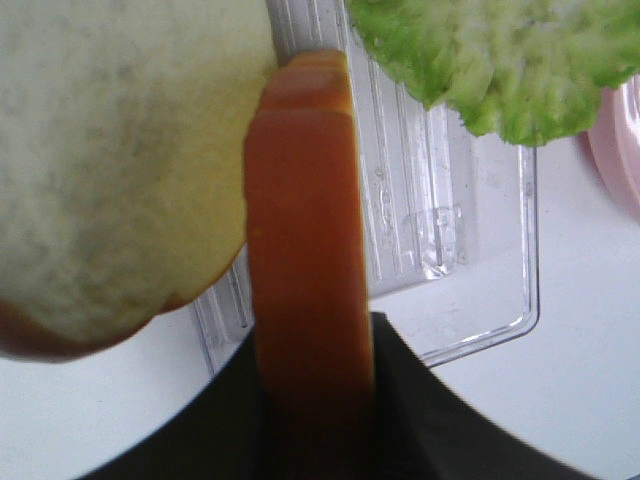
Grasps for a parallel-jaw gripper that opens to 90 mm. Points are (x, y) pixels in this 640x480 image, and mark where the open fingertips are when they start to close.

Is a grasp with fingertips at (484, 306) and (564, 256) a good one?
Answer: Yes

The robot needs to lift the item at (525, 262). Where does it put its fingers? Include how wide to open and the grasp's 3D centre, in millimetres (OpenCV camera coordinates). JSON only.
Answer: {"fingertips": [[493, 285], [550, 254]], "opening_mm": 35, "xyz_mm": [105, 26, 255]}

